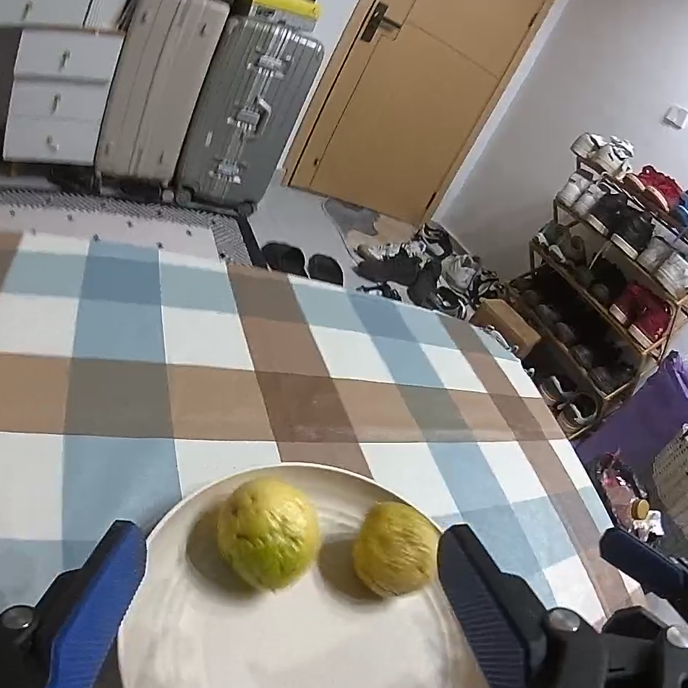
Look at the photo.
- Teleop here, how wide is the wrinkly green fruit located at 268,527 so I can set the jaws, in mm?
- I'd estimate 46mm.
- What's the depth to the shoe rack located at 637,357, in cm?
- Around 121cm.
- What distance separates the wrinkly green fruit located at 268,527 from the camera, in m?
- The camera is 0.18m from the wrinkly green fruit located at 268,527.
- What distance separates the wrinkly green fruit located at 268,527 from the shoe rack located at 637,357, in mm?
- Best guess: 1611mm.
